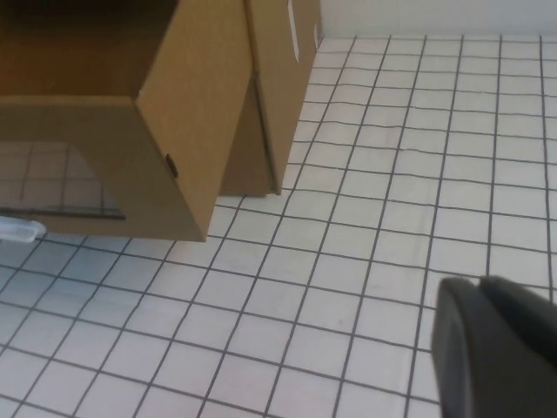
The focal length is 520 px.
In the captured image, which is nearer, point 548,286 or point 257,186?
point 548,286

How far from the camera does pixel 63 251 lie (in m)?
0.537

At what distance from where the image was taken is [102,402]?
411mm

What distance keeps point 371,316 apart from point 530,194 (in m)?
0.203

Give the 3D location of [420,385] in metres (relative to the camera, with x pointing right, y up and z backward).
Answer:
(0.108, -0.123, -0.383)

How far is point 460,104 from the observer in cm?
61.2

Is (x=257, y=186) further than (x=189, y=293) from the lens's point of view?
Yes

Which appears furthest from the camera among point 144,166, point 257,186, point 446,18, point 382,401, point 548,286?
point 446,18

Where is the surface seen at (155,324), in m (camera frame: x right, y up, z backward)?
(-0.100, -0.095, -0.455)

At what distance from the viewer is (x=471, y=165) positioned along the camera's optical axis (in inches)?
21.16

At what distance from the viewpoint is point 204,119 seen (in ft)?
1.107

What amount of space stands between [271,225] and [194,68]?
0.229 metres

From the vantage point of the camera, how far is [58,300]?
49.1 cm

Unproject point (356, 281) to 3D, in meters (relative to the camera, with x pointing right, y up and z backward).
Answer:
(0.074, -0.058, -0.456)

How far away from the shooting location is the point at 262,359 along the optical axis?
1.365 ft

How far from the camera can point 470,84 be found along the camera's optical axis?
0.636 meters

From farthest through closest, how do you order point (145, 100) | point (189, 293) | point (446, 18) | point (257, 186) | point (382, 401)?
point (446, 18) → point (257, 186) → point (189, 293) → point (382, 401) → point (145, 100)

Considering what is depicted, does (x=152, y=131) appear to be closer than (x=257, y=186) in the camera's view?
Yes

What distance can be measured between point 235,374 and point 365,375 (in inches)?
3.90

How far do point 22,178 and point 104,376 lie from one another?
182 mm

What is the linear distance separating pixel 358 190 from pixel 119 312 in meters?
0.258

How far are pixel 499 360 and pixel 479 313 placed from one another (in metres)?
0.016

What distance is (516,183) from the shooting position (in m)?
0.512
